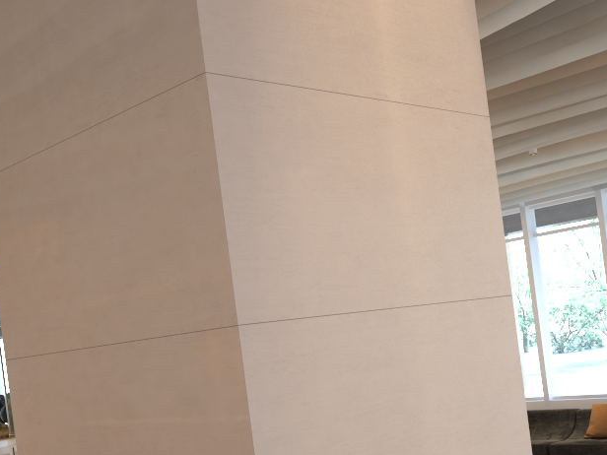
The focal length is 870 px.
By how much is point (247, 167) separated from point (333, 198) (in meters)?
0.31

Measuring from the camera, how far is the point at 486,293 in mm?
2903

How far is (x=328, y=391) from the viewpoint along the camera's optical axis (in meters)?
2.31

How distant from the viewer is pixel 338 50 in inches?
101

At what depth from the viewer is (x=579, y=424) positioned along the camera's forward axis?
9.56 metres

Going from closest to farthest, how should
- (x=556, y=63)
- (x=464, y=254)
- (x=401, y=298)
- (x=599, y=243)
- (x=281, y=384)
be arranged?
(x=281, y=384)
(x=401, y=298)
(x=464, y=254)
(x=556, y=63)
(x=599, y=243)

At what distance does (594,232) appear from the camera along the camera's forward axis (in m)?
14.1

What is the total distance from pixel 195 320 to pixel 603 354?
42.3 ft

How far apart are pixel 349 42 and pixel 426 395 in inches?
41.9

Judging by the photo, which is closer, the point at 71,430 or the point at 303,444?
the point at 303,444

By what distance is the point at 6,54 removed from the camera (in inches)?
115

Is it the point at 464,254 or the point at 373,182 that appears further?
the point at 464,254

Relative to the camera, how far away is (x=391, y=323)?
254 cm

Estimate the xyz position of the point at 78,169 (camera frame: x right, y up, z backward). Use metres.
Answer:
(-0.66, 0.17, -2.64)

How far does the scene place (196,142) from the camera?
2236 millimetres

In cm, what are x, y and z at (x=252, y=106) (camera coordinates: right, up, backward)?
(-13, 31, -230)

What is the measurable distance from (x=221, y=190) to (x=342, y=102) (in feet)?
1.82

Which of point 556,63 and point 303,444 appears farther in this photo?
point 556,63

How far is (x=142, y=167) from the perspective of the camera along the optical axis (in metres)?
2.40

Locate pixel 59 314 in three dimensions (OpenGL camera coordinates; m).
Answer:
(-0.76, -0.27, -2.74)

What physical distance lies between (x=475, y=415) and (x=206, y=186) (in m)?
1.19

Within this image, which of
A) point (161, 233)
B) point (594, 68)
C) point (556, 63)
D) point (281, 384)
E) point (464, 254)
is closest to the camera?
point (281, 384)

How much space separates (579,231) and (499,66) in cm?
833
